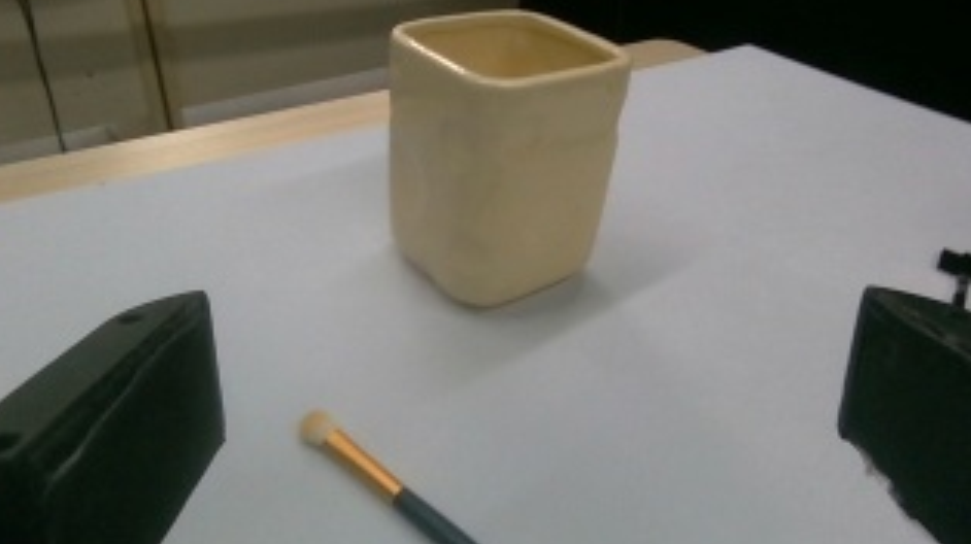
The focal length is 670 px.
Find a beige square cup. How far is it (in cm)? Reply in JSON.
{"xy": [511, 211], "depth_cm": 26.8}
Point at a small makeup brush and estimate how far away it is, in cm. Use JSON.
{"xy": [320, 431], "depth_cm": 24.0}
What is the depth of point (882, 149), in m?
0.48
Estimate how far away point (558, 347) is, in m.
0.29
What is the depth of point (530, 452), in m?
0.24
